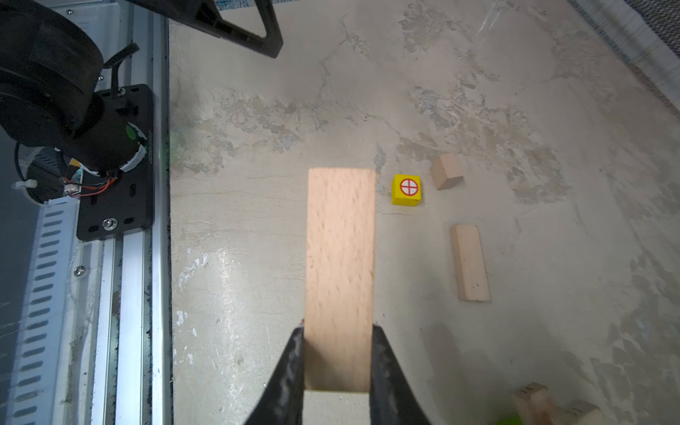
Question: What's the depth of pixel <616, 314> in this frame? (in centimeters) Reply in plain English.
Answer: From the viewpoint of this photo, pixel <616, 314> is 25.1 centimeters away.

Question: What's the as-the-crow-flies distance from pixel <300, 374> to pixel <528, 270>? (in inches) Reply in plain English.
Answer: The Euclidean distance from pixel <300, 374> to pixel <528, 270> measures 11.5 inches.

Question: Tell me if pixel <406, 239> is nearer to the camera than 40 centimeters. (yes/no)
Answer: yes

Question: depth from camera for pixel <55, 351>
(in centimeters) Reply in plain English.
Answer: The depth of pixel <55, 351> is 22.1 centimeters.

